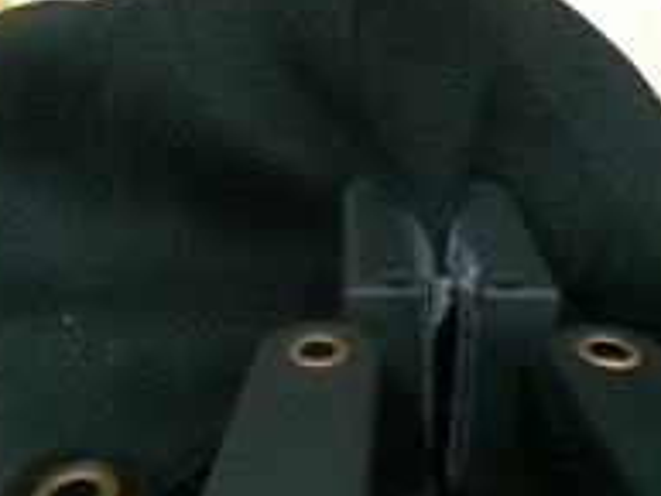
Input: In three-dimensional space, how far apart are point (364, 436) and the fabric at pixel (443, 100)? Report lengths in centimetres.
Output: 7.1 cm
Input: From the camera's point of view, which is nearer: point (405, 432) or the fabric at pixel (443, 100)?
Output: point (405, 432)
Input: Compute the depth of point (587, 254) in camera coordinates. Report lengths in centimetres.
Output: 11.6 cm
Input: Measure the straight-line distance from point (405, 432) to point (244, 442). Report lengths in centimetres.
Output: 2.8 cm
